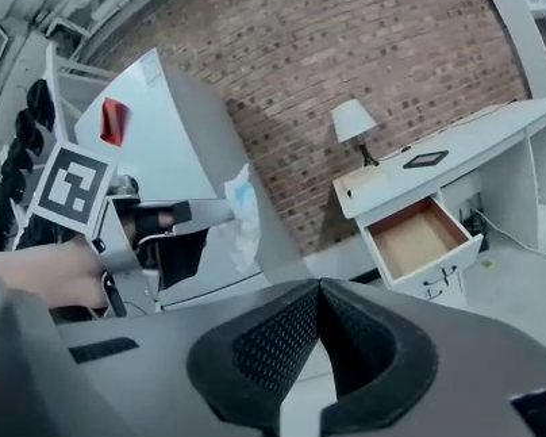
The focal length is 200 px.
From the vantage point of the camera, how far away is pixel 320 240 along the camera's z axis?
1282 millimetres

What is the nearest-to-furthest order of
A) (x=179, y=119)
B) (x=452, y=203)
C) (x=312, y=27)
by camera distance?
(x=179, y=119)
(x=312, y=27)
(x=452, y=203)

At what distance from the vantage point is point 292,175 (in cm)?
117.2

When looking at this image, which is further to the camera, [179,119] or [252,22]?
[252,22]

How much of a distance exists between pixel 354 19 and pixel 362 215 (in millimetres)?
1153

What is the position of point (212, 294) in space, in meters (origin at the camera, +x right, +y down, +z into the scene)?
(-0.223, 0.276, 0.764)

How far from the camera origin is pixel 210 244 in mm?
697

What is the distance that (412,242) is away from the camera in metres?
0.653

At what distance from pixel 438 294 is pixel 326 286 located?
931 millimetres

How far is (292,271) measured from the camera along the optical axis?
0.998 metres

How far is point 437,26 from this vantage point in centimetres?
63.7

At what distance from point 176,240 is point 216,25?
4.599 ft

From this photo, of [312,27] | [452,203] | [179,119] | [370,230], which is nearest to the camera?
[179,119]

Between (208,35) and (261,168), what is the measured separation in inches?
35.57

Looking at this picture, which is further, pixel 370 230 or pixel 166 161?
pixel 370 230

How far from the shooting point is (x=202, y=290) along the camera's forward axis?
2.522ft

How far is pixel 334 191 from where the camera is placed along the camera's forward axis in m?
1.158

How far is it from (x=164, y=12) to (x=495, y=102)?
7.930 feet

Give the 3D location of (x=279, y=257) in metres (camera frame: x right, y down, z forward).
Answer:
(0.024, 0.172, 0.919)

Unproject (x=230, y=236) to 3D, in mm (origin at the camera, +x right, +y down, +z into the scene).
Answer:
(-48, 20, 239)

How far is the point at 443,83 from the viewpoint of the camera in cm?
77.2

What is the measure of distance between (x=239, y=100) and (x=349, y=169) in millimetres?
762

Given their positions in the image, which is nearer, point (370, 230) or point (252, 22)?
point (370, 230)
